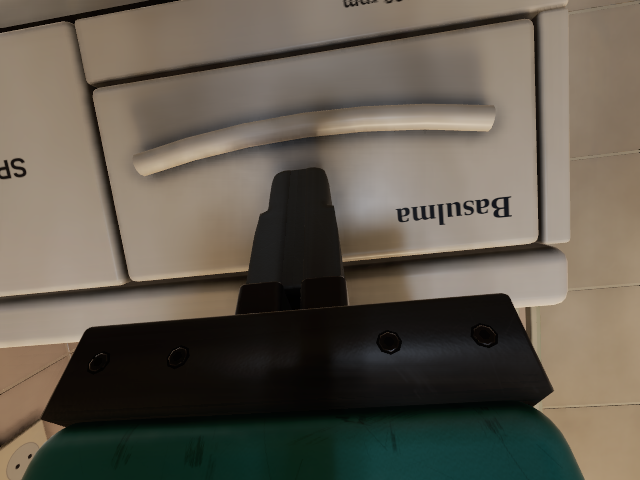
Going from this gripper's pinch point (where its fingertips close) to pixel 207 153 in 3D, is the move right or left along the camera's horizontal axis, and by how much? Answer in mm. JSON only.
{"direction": "left", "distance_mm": 43}

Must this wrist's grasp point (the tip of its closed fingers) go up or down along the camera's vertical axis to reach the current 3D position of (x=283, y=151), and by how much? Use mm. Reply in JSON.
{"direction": "up", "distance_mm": 25}

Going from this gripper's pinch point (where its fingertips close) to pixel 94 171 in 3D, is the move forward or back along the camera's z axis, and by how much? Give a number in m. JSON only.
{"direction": "forward", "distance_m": 0.019}

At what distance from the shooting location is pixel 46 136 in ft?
0.487

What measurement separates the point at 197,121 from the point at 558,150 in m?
0.156

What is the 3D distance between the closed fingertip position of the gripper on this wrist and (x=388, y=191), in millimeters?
37

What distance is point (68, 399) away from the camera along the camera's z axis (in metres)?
0.063

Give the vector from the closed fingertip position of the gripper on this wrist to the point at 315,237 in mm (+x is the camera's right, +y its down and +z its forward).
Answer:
(4, 13, -40)

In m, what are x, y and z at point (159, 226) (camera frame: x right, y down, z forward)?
(-0.076, -0.006, 0.150)

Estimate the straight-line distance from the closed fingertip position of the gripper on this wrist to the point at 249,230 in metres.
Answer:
0.034

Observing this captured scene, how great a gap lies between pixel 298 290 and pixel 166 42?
0.131 metres

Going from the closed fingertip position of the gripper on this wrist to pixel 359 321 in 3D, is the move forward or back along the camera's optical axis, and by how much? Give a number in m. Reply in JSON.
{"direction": "back", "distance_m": 0.065}

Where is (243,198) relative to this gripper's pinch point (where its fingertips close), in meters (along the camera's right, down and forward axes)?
(-0.030, -0.005, 0.015)

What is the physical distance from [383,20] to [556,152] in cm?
9.1

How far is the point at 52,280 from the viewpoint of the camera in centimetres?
15.9

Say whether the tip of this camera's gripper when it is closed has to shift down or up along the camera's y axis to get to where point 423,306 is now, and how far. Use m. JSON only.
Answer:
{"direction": "down", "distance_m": 0.028}

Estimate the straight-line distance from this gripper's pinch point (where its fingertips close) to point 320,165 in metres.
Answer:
0.022

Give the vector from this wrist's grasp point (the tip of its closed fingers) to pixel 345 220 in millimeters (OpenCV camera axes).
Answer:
(17, 5, 12)

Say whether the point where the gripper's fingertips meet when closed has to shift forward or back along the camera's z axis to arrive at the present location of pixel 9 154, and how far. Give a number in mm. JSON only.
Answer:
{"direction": "forward", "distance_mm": 21}

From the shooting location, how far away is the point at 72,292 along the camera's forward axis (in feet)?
0.551
